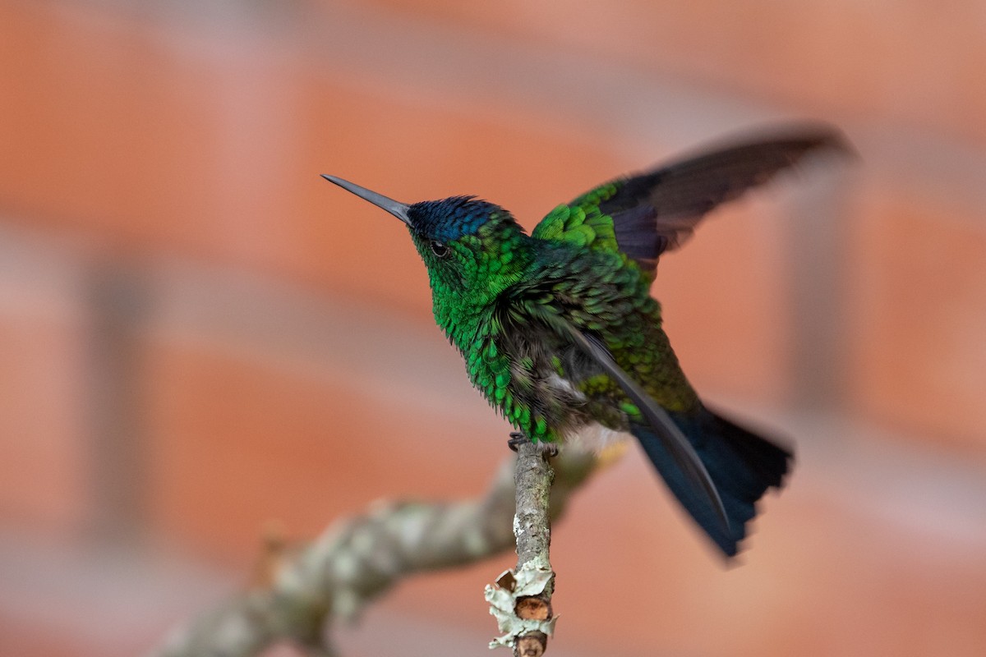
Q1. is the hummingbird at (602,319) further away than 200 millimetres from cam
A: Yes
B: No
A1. A

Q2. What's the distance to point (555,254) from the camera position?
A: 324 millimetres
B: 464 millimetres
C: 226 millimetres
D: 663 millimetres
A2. A

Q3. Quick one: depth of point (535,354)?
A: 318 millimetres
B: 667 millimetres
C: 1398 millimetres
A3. A

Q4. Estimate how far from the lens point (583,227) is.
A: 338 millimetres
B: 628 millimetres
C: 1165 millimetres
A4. A

